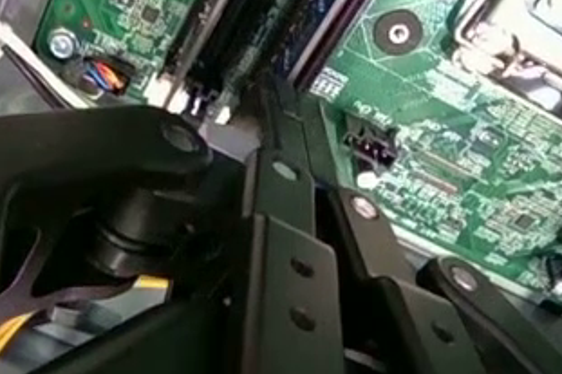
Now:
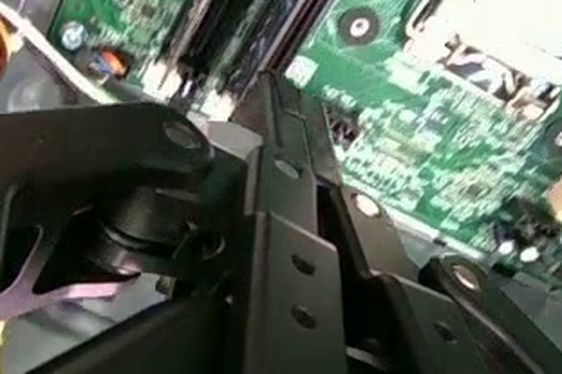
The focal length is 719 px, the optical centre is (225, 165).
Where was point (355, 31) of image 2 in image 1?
[393, 39]
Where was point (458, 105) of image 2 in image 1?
[510, 125]
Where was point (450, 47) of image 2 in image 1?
[505, 58]
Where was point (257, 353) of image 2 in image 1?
on the gripper
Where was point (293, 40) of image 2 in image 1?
[321, 50]
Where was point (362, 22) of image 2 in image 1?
[401, 28]
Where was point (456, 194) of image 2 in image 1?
[504, 224]
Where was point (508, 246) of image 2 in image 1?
out of view
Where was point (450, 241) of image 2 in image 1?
[495, 277]
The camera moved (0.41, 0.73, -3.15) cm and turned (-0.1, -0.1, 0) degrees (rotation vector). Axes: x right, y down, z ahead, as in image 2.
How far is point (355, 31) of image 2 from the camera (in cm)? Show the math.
In image 1: (393, 39)
Lens distortion: small
Without the rotation = (393, 39) rotated by (0.1, 0.1, 0) degrees = (394, 38)
Shift in x = 394 - 355 = 39 px
Pixels from centre = 394 - 225 = 169 px
Depth = (focal length * move right - pixels from centre * move ahead) / shift = (719 * 0.41 - 169 * (-3.15)) / 39 = (294.79 - (-532.35)) / 39 = 827.14 / 39 = 21.2 cm
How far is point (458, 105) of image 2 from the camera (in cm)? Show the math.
In image 1: (510, 125)
Lens distortion: small
Without the rotation = (510, 125) rotated by (0.1, 0.1, 0) degrees = (511, 124)
Shift in x = 511 - 458 = 53 px
Pixels from centre = 511 - 225 = 286 px
Depth = (focal length * move right - pixels from centre * move ahead) / shift = (719 * 0.41 - 286 * (-3.15)) / 53 = (294.79 - (-900.9)) / 53 = 1195.69 / 53 = 22.6 cm
